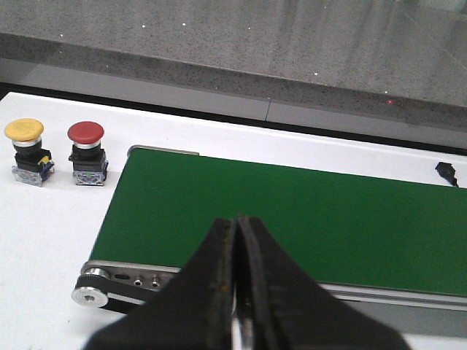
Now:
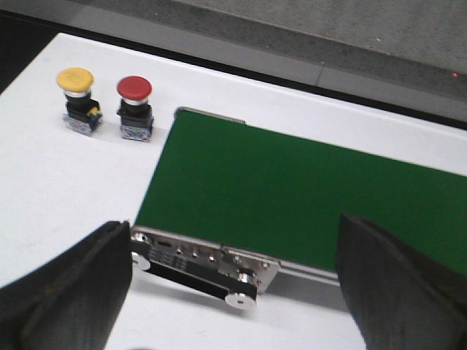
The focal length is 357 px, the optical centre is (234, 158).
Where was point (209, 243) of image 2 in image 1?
[170, 268]
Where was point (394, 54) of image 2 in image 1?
[331, 84]
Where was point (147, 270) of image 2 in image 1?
[105, 306]
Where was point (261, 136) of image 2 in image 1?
[215, 165]
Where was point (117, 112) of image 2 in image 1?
[69, 158]
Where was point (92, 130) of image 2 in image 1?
[43, 180]
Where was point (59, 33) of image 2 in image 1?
[10, 93]
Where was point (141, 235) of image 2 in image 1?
[97, 269]
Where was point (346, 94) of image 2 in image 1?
[294, 126]
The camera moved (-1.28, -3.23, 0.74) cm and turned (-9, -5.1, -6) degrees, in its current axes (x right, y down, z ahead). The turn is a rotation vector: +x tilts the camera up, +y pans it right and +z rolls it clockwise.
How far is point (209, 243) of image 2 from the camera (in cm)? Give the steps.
Same point in image 1: (170, 268)
Lens distortion: small
Corrected for the turn = (170, 268) rotated by (9, 5.1, 6) degrees = (196, 203)
Disparity in y = 203 - 243 = -40 px
Pixels from centre = 203 - 158 = 45 px
Depth = (focal length * move down - pixels from centre * move ahead) / disparity = (357 * (-3.23) - 45 * 0.74) / (-40) = (-1153.11 - 33.3) / (-40) = -1186.41 / (-40) = 29.7 cm
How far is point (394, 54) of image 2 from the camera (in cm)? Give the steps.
Same point in image 1: (331, 84)
Lens distortion: small
Corrected for the turn = (331, 84) rotated by (9, 5.1, 6) degrees = (382, 33)
Disparity in y = 33 - 54 = -21 px
Pixels from centre = 33 - 158 = -125 px
Depth = (focal length * move down - pixels from centre * move ahead) / disparity = (357 * (-3.23) - (-125) * 0.74) / (-21) = (-1153.11 - (-92.5)) / (-21) = -1060.61 / (-21) = 50.5 cm
